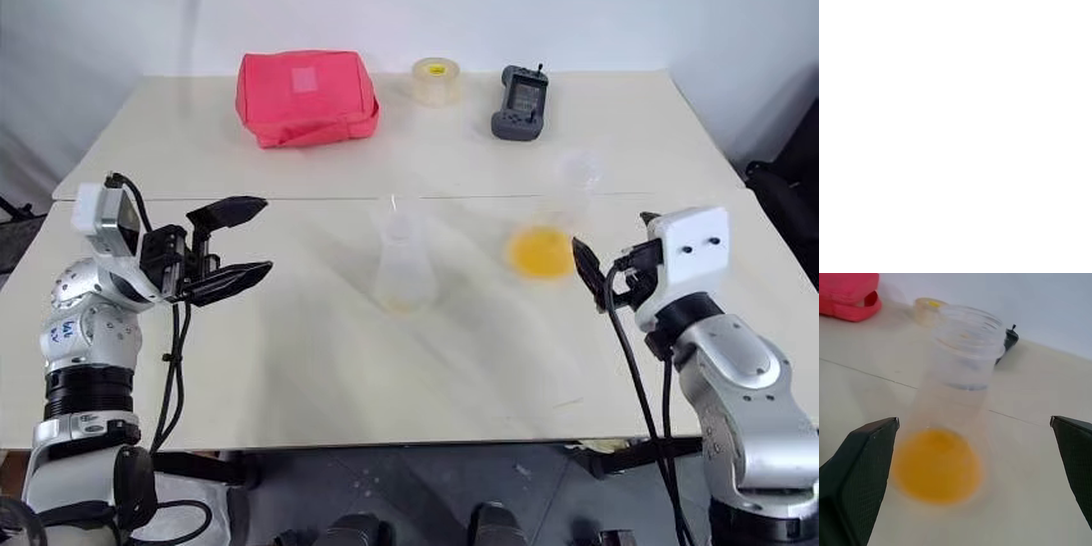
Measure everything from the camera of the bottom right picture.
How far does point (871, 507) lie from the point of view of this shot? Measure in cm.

around 7.1 centimeters

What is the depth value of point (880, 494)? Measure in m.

around 0.079 meters

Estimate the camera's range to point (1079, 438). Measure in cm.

around 7.7 centimeters

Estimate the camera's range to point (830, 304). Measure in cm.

around 49.5 centimeters

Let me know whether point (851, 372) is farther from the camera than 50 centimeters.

no

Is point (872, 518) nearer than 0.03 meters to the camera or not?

no

